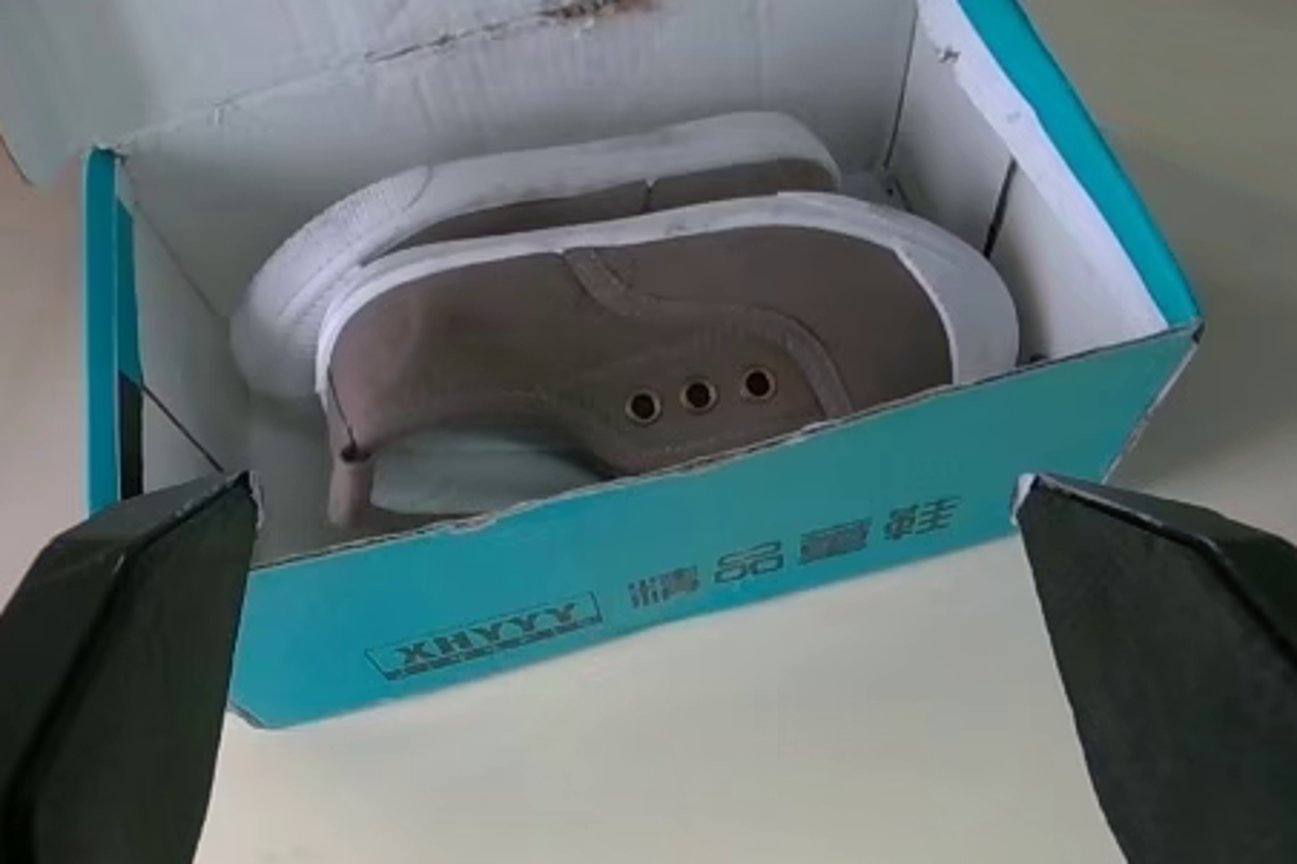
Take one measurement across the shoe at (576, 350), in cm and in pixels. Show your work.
Physical span ≈ 14.8 cm
Opposite edges: (322, 395), (998, 278)
Apparent span = sqrt((998 - 322)^2 + (395 - 278)^2) = 686 px
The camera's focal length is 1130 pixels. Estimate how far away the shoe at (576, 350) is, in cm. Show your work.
Depth = focal length * physical span / apparent span = 1130 * 14.8 / 686 = 24.4 cm
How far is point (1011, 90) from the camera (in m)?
0.238
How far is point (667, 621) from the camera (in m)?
0.255
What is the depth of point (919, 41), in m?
0.274
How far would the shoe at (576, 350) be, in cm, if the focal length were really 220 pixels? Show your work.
Depth = focal length * physical span / apparent span = 220 * 14.8 / 686 = 4.7 cm
